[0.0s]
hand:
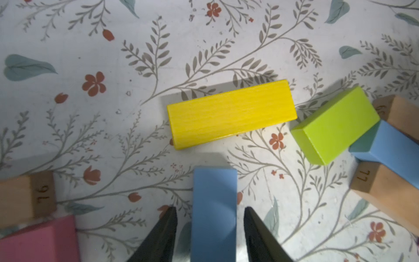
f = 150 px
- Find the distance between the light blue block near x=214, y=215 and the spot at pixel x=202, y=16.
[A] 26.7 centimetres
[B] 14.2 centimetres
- [B]
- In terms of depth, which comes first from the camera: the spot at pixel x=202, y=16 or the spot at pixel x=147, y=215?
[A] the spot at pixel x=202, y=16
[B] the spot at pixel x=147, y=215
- [B]
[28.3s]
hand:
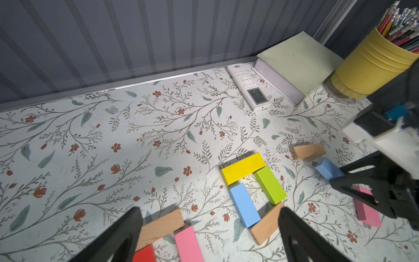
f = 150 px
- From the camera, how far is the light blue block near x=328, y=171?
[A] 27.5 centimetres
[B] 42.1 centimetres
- [A]
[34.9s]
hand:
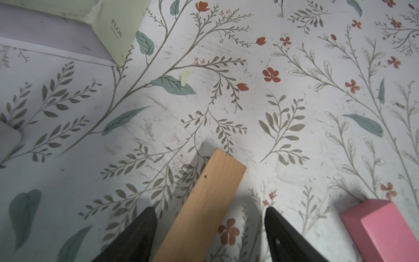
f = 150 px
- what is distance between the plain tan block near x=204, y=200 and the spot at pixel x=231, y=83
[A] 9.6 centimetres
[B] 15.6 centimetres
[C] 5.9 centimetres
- [A]
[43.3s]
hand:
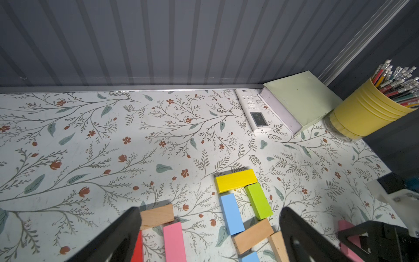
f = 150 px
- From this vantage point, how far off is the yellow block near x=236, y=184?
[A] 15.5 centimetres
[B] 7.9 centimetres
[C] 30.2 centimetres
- [C]
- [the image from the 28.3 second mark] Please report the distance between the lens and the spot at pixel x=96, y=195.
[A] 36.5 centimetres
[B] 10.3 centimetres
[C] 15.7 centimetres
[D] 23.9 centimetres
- [D]
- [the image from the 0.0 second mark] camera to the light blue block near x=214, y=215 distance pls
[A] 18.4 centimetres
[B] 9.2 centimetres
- [B]
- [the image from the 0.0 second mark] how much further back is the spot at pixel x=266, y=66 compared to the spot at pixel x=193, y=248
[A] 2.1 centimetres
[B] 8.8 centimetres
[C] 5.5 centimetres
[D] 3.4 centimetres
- [D]
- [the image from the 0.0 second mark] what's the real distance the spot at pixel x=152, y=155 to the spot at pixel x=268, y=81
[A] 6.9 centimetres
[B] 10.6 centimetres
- [B]
